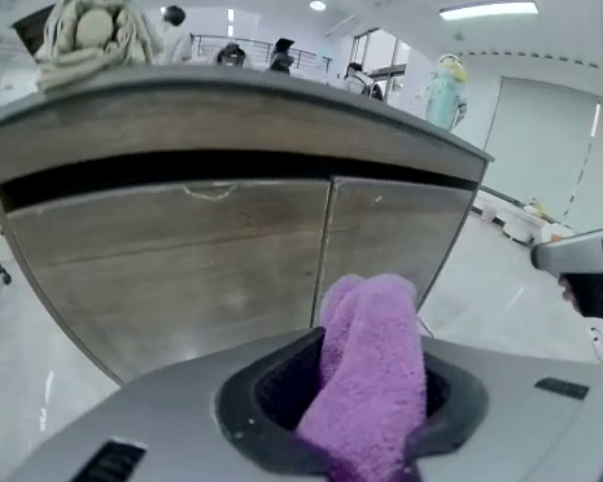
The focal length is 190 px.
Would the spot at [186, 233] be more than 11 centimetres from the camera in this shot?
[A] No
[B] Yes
[B]

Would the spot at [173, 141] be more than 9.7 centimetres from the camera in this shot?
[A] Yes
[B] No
[A]

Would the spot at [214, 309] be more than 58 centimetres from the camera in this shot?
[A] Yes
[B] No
[B]

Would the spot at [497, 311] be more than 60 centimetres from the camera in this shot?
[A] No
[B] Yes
[B]

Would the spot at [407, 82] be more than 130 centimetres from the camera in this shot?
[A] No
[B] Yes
[B]

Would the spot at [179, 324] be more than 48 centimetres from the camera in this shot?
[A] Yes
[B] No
[B]

